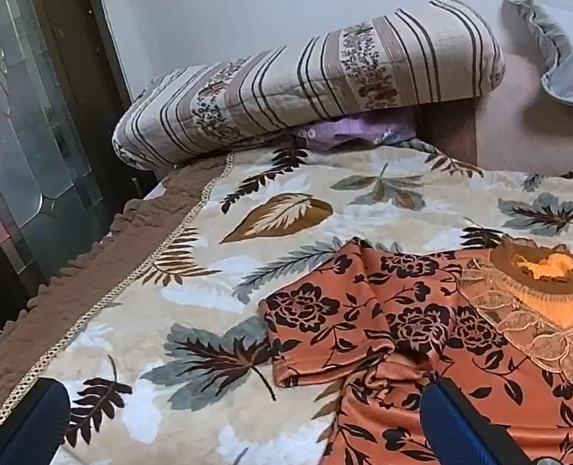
Q: quick check: the spot at (115, 375) or the spot at (387, 55) closer to cam?
A: spot at (115, 375)
Q: Give me the range from the camera to the spot at (334, 176). (Unit: centimetres) Leave out the unit.
A: 71
Q: How distant is the spot at (55, 180) from the spot at (559, 49)? (Unit: centimetres) Leave out the unit.
A: 116
Q: How far back from the lens is the spot at (55, 180)? (Unit: centimetres) Leave out the unit.
A: 94
Q: The spot at (271, 180) — depth? (Unit: centimetres) Leave out the unit.
A: 73
Q: Could you work out the distance between the spot at (115, 375) and the spot at (387, 55)? (Unit: centimetres) Leave out the unit.
A: 57
Q: What's the camera depth reading for the spot at (25, 332)? (Unit: centimetres) Leave out the unit.
A: 46
Q: Estimate the distance between the camera and the spot at (559, 49). (Unit: centimetres) Leave out the unit.
A: 56
